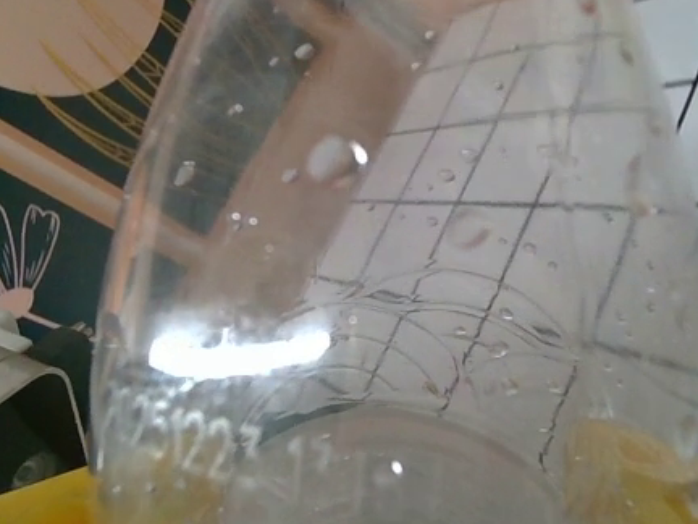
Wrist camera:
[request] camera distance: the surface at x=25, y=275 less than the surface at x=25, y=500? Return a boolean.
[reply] false
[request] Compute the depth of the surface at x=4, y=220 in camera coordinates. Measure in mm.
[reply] 661 mm
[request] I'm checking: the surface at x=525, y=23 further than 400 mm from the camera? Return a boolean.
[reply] false
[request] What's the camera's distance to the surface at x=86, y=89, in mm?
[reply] 689 mm
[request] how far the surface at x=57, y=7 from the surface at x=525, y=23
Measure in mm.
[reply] 560 mm
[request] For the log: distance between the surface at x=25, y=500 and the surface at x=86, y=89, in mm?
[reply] 696 mm
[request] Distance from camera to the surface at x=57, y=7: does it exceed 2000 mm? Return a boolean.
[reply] false
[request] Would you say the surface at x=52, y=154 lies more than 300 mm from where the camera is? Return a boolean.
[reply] true
